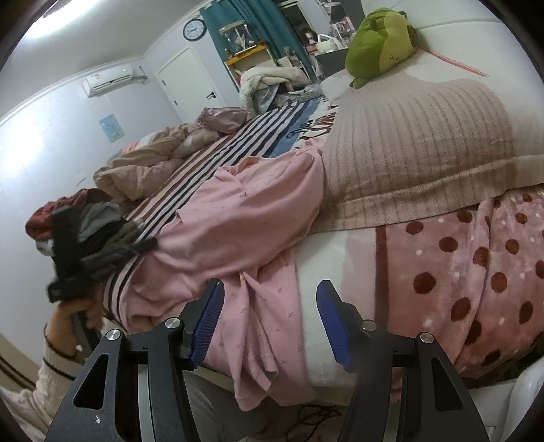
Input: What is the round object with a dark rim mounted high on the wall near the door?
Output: It is a wall clock.
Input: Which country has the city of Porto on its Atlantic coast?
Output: Portugal
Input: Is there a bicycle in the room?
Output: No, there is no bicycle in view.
Input: The ribbed beige pillow located at 418,149 is how far from the camera? In m, please. Number only.
Output: 0.156
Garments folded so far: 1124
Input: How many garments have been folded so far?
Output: So far, 1124 garments have been folded.
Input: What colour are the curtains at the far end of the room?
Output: The curtains are teal.
Input: Which lies at a shorter distance from the camera: the garment located at 237,217 or the surface at 347,309?
Output: surface at 347,309
